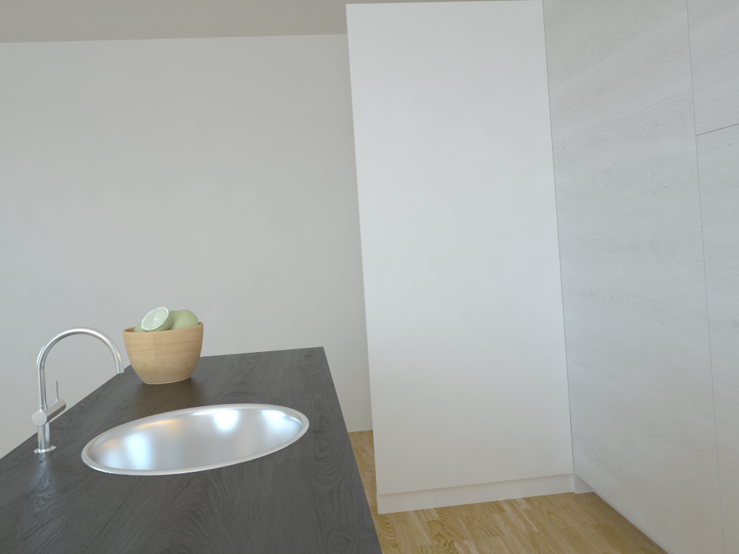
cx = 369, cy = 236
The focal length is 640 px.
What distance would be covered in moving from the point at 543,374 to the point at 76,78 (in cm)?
339

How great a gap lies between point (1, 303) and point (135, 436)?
133 inches

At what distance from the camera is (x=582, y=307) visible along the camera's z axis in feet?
9.48

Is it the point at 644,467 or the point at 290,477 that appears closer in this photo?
the point at 290,477

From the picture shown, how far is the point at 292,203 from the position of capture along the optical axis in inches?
169

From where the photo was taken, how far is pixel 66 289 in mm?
4123

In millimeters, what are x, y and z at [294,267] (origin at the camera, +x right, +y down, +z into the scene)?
(-507, 205, 4293)

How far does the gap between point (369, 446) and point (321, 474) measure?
3.21 metres

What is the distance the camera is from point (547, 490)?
3.10 meters

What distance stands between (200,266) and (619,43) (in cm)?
289

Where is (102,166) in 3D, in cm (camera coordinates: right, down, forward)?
(-174, -46, 416)

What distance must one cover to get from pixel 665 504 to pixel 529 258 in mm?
1193

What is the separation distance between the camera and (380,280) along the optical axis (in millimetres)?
2994

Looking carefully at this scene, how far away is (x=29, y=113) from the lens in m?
4.11

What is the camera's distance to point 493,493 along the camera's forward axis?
3066 millimetres

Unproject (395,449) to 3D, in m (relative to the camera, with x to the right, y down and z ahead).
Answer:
(0.12, 0.99, 2.99)

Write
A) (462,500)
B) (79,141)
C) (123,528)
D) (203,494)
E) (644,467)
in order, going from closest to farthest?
(123,528), (203,494), (644,467), (462,500), (79,141)

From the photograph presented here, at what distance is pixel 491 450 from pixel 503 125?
1558 mm

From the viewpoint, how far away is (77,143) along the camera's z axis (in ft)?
13.6

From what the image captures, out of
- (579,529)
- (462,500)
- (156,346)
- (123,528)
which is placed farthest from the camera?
(462,500)

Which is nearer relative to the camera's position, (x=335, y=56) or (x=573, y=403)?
(x=573, y=403)

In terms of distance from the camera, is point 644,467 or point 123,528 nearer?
point 123,528

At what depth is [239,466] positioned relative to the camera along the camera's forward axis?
989mm
